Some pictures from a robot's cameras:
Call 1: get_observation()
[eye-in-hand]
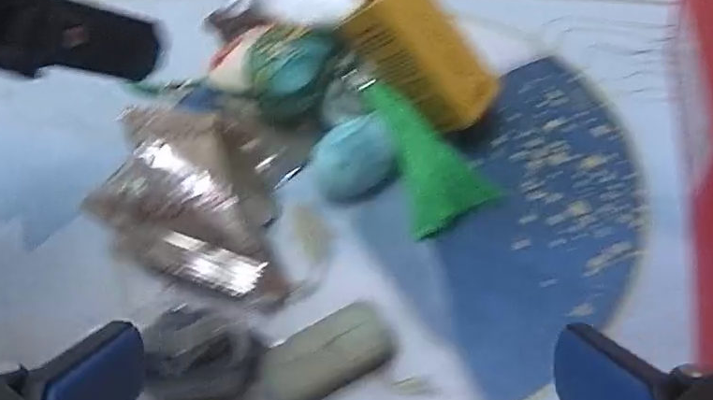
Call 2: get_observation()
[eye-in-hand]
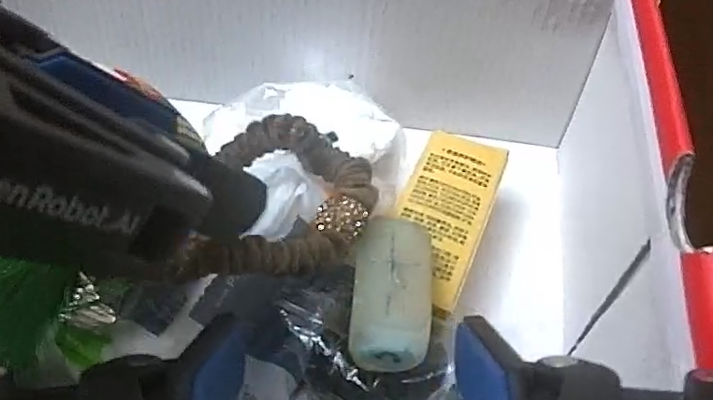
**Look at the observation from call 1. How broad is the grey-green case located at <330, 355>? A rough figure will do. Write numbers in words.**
Three centimetres

